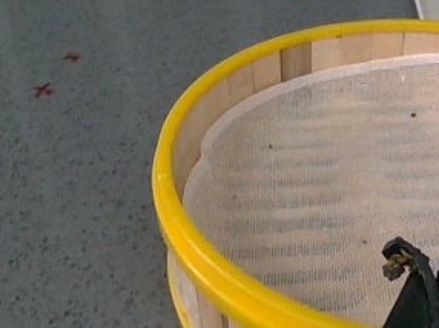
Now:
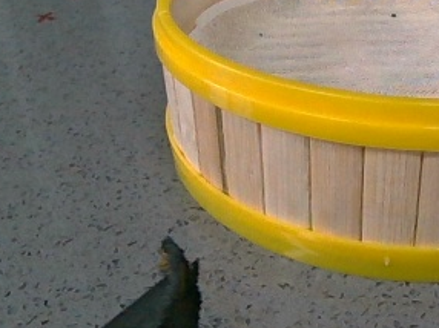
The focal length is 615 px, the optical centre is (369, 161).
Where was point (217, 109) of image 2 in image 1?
[222, 314]
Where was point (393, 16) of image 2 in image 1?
[413, 115]
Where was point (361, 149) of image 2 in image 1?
out of view
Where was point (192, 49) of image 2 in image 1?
[195, 245]
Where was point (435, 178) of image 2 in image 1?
out of view
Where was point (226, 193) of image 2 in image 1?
out of view
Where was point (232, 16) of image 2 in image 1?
[240, 126]
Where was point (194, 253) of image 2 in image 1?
out of view
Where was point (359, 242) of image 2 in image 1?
out of view
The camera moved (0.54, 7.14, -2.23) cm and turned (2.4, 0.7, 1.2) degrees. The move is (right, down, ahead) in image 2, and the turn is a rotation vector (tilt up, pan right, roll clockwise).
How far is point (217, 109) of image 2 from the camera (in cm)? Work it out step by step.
Match in image 1: (222, 314)
Lens distortion: small
Corrected for the turn = (222, 314) rotated by (-2.4, -0.7, -1.2) degrees = (216, 345)
Parallax in y = 345 - 109 = 236 px
Pixels from centre = 345 - 161 = 184 px
Depth = (focal length * move down - pixels from centre * move ahead) / parallax = (615 * 7.14 - 184 * (-2.23)) / 236 = (4391.1 - (-410.32)) / 236 = 4801.42 / 236 = 20.3 cm
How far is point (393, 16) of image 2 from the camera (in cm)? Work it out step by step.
Match in image 1: (413, 115)
Lens distortion: small
Corrected for the turn = (413, 115) rotated by (-2.4, -0.7, -1.2) degrees = (405, 140)
Parallax in y = 140 - 16 = 124 px
Pixels from centre = 140 - 161 = -21 px
Depth = (focal length * move down - pixels from centre * move ahead) / parallax = (615 * 7.14 - (-21) * (-2.23)) / 124 = (4391.1 - 46.83) / 124 = 4344.27 / 124 = 35.0 cm
